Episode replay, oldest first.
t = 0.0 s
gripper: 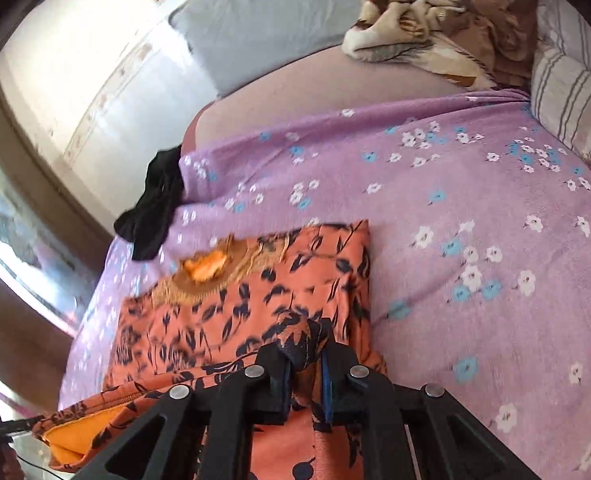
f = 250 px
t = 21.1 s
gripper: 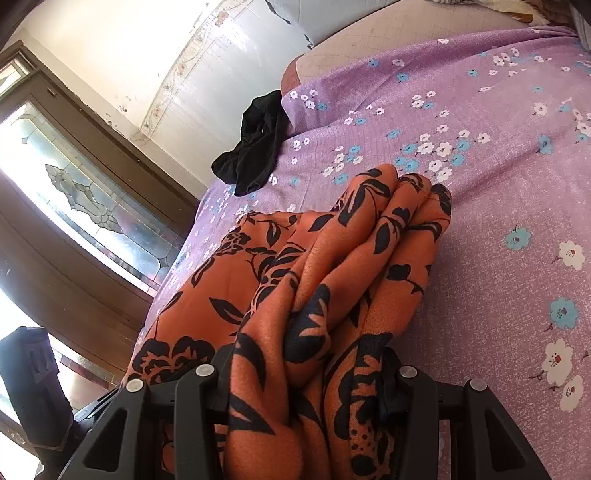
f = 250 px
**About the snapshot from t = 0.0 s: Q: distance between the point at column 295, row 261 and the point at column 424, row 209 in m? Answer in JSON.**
{"estimate_m": 0.170}

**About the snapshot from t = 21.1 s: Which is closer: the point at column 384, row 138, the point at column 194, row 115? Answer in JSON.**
{"estimate": "point at column 384, row 138"}

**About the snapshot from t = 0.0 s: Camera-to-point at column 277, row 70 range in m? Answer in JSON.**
{"estimate_m": 0.488}

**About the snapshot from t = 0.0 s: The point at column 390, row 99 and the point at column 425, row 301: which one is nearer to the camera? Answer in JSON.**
{"estimate": "point at column 425, row 301"}

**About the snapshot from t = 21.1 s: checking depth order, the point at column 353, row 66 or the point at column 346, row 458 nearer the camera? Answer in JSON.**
{"estimate": "point at column 346, row 458"}

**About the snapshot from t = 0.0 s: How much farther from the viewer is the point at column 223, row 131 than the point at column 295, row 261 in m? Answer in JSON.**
{"estimate_m": 0.212}

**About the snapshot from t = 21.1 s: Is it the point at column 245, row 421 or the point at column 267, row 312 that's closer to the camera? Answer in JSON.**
{"estimate": "point at column 245, row 421"}

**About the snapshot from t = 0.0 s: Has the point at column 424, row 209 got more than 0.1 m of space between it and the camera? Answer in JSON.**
{"estimate": true}

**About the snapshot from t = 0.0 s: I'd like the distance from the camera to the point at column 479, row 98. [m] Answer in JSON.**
{"estimate_m": 0.304}

